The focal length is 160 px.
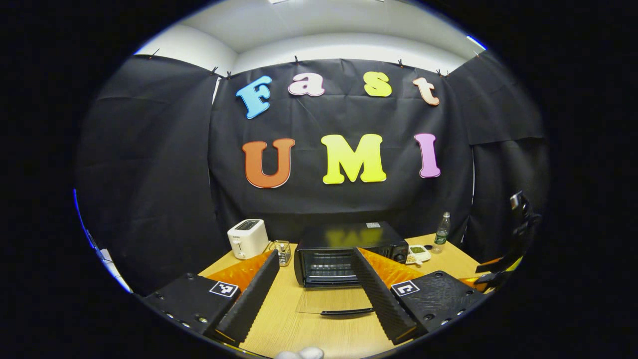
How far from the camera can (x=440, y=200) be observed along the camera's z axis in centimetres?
71.0

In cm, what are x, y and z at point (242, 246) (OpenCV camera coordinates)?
(-28.5, 27.9, 52.4)

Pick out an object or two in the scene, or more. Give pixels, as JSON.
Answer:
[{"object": "dropped glass door", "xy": [329, 301]}]

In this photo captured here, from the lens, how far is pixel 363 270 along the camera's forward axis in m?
0.106

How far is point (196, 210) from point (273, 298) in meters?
0.632

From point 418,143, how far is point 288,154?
0.693 meters

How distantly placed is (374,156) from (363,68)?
0.686 metres

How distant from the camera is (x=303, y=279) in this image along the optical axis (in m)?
0.396

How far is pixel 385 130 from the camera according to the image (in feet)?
2.424

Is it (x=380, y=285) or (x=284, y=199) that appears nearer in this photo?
(x=380, y=285)

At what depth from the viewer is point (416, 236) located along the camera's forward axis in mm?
731

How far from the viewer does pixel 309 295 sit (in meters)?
0.367

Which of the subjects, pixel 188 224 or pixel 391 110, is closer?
pixel 188 224

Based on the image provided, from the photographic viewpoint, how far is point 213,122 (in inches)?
30.75

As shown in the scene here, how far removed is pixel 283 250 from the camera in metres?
0.554

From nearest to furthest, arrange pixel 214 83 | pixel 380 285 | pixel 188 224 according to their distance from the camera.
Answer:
pixel 380 285
pixel 188 224
pixel 214 83

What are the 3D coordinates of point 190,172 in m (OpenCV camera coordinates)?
(-0.648, -0.061, 0.624)

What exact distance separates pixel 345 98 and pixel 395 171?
1.692 feet
